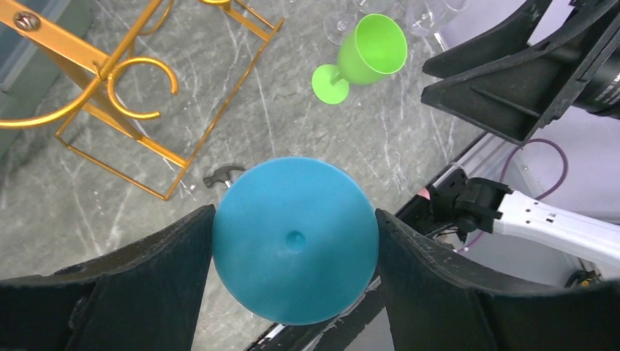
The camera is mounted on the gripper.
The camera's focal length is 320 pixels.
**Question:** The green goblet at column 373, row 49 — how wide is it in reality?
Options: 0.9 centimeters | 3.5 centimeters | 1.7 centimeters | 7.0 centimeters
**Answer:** 7.0 centimeters

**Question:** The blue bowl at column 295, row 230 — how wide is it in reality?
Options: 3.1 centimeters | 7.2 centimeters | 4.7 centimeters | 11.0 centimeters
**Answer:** 7.2 centimeters

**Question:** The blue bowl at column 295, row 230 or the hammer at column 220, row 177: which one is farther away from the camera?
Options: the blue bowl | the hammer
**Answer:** the hammer

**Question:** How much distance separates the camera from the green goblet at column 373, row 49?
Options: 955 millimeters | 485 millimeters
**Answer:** 485 millimeters

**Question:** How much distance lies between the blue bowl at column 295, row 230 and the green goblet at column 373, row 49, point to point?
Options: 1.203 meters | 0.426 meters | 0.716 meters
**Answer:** 0.426 meters

